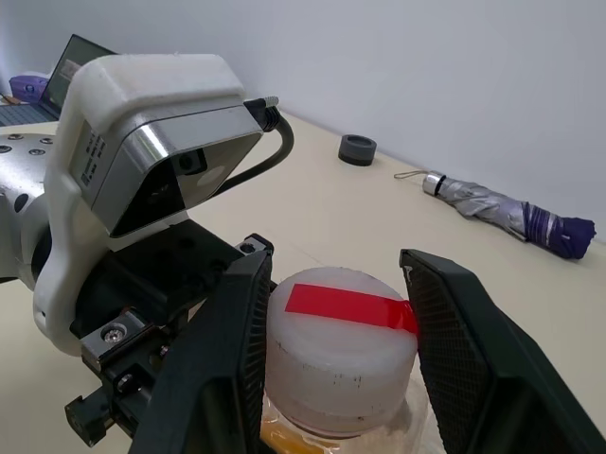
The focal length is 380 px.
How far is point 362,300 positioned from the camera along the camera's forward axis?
9.3 centimetres

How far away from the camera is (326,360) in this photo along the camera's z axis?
0.080 meters

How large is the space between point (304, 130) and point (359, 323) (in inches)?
27.18

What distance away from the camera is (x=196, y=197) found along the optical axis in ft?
0.445

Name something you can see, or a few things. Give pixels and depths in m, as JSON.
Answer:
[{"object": "whitish cap", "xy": [330, 359], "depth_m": 0.081}]

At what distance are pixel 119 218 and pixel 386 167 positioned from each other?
1.962 ft

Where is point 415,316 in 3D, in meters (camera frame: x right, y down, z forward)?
(0.029, 0.022, 0.092)

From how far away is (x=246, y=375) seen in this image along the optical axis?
0.201 ft

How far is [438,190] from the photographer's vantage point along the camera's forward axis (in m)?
0.569

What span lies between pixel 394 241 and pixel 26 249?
0.374 meters

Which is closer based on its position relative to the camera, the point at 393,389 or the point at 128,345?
the point at 393,389

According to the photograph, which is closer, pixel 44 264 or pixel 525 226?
pixel 44 264

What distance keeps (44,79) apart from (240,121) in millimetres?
1162

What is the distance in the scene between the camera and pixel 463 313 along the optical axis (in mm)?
70

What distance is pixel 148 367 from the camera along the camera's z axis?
11.8cm

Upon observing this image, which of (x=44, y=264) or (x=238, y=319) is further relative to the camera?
(x=44, y=264)

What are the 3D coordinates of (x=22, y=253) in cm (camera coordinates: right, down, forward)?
(-10.7, 0.9, 14.5)

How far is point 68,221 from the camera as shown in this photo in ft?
0.385
